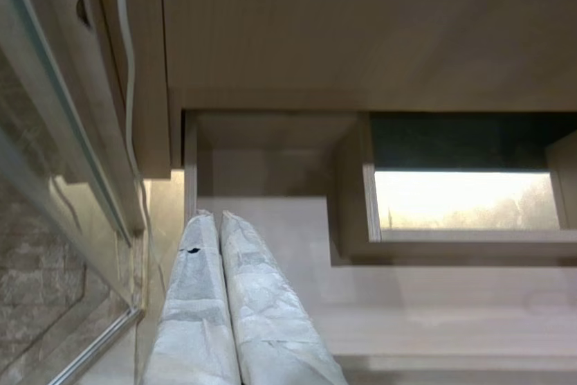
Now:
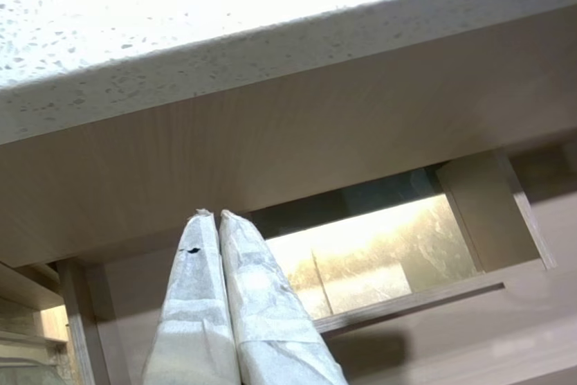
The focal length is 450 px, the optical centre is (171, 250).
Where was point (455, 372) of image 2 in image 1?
[519, 333]
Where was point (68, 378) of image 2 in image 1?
[138, 261]
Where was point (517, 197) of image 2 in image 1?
out of view
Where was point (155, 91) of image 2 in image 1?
out of view
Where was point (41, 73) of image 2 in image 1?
out of view
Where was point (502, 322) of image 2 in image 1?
[576, 302]
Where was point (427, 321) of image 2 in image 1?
[503, 281]
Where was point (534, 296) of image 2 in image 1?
out of view
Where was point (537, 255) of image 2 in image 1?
out of view
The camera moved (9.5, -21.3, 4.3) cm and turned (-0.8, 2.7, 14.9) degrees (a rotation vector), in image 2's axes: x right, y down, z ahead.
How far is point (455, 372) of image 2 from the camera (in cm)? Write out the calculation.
In image 1: (519, 333)
Lens distortion: small
Corrected for the turn = (519, 333) rotated by (0.8, -2.7, -14.9) degrees = (494, 238)
Shift in y = 238 − 372 = -134 px
Pixels from centre = 238 − 250 = -12 px
Depth = (focal length × move down − pixels from centre × move ahead) / shift = (450 × (-21.3) − (-12) × 4.3) / (-134) = (-9585 − (-51.6)) / (-134) = -9533.4 / (-134) = 71.1 cm
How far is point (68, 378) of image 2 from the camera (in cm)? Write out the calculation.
In image 1: (138, 261)
Lens distortion: small
Corrected for the turn = (138, 261) rotated by (0.8, -2.7, -14.9) degrees = (120, 266)
Shift in y = 266 − 378 = -112 px
Pixels from centre = 266 − 250 = 16 px
Depth = (focal length × move down − pixels from centre × move ahead) / shift = (450 × (-21.3) − 16 × 4.3) / (-112) = (-9585 − 68.8) / (-112) = -9653.8 / (-112) = 86.2 cm
